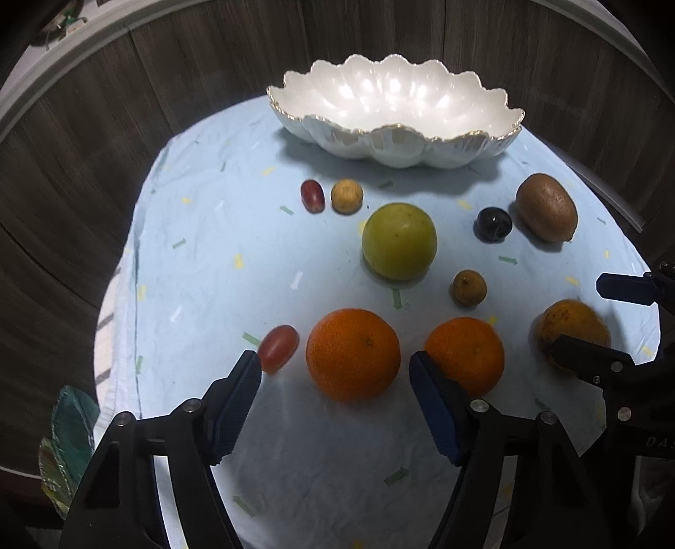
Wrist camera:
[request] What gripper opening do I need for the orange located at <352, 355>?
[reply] About 4.4 centimetres, judging by the image.
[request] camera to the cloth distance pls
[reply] That's 18.8 centimetres.
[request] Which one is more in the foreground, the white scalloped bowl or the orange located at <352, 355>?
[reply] The orange is nearer.
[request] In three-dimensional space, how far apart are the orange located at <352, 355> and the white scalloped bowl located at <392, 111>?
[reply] approx 32.5 centimetres
